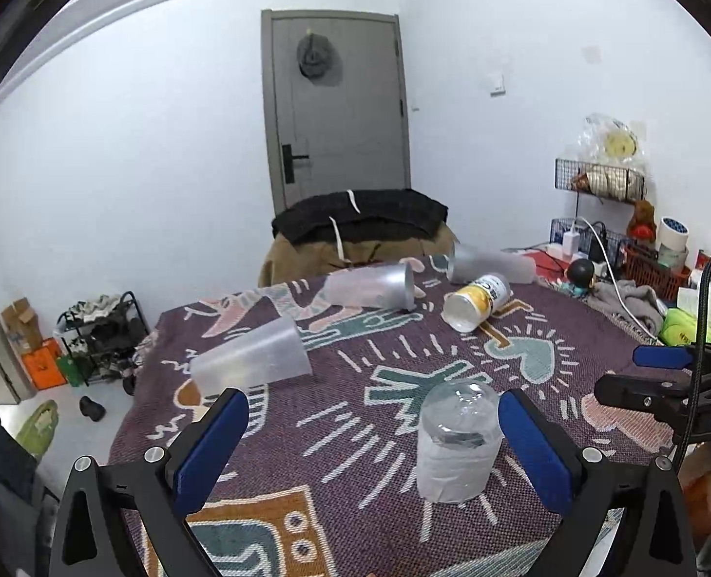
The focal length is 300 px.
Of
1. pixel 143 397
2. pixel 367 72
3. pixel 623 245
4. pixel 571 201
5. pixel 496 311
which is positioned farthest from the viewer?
pixel 367 72

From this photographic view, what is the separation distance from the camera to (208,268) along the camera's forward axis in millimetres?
1676

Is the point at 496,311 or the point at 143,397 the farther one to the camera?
the point at 496,311

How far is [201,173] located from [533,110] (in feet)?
5.434

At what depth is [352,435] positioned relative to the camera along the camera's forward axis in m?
0.286

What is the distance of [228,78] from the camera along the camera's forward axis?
4.227ft

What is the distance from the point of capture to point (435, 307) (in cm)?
51.2

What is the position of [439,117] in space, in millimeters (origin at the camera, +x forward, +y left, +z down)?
(1385, -440, -933)

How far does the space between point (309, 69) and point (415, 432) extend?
1791mm

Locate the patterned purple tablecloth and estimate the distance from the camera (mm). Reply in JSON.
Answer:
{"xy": [369, 378], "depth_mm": 367}

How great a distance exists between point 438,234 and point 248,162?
127.1 cm

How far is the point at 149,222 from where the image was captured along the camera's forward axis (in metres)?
1.443

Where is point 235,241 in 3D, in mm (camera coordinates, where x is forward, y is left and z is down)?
(1681, 720, -286)

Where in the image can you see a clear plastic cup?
[458,440]

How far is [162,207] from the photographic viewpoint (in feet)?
4.734

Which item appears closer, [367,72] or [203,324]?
[203,324]

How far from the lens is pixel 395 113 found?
5.483ft

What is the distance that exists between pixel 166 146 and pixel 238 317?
1460 millimetres

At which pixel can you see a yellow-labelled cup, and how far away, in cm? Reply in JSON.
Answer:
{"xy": [475, 300], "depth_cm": 41.1}

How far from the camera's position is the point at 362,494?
0.220m
